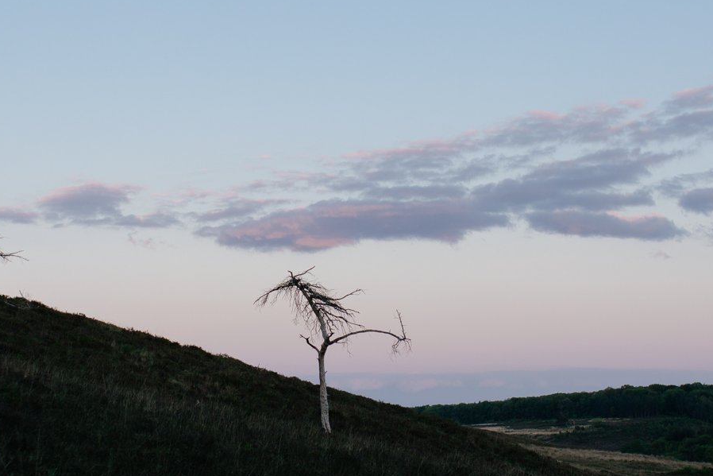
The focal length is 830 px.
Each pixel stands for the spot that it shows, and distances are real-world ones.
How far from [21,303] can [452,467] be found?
1001 inches

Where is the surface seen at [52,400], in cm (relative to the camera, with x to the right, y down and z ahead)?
(-531, 284, 1409)

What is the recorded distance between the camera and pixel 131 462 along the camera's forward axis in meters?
10.9

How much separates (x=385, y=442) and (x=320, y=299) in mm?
5069

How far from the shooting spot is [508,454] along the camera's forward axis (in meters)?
37.5

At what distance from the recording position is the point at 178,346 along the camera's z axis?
3866 centimetres

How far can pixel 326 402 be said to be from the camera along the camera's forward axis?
2692 cm

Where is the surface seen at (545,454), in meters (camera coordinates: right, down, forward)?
(11.51, 13.26, 50.28)

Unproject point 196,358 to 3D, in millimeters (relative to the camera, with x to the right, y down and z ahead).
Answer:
(-7323, 5542, 37267)

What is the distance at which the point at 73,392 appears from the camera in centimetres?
1598

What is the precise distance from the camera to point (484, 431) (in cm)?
4782

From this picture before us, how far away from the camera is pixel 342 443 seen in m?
17.6

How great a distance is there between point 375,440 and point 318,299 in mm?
5032

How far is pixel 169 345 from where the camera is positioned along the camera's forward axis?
38188 mm

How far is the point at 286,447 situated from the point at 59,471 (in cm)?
623

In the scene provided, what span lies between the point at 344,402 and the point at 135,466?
2900 centimetres

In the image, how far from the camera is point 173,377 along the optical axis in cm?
3076
